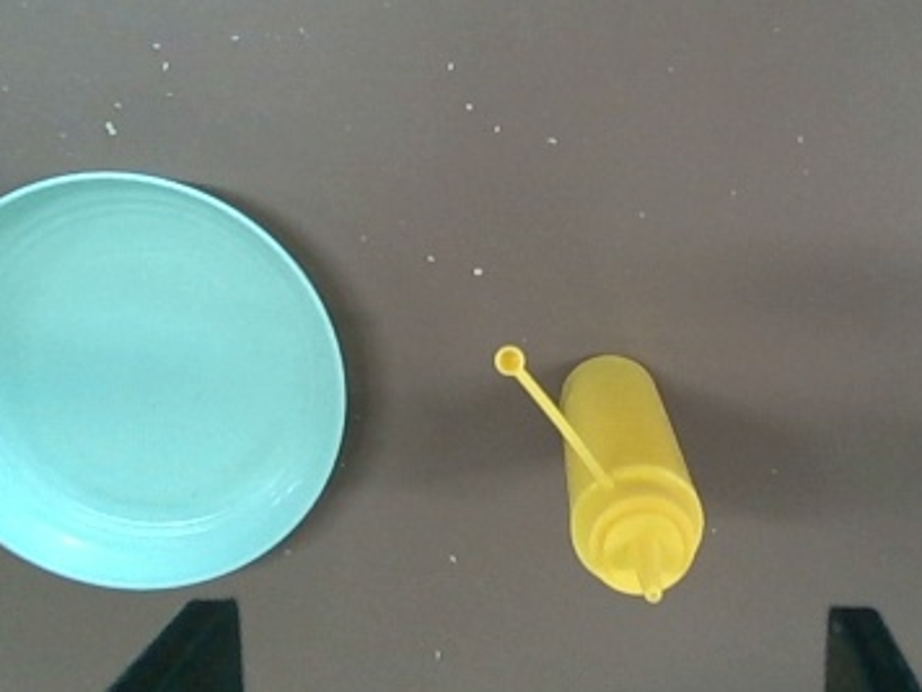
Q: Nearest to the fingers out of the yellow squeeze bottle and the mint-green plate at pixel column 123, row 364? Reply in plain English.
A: That's the yellow squeeze bottle.
